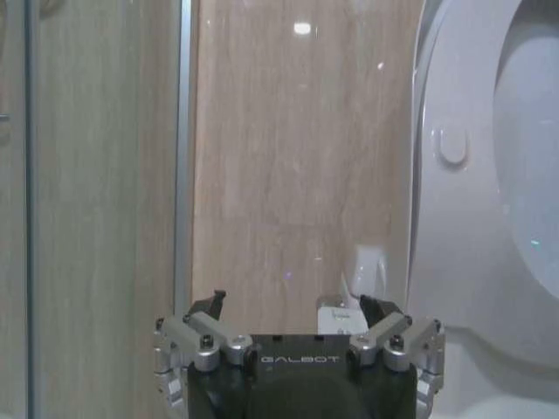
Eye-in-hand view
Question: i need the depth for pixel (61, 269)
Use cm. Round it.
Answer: 71 cm

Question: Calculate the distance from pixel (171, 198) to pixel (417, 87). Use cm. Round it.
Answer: 52 cm

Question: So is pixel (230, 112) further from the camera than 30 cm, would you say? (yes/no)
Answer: yes

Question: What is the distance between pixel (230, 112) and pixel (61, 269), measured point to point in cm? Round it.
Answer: 51 cm

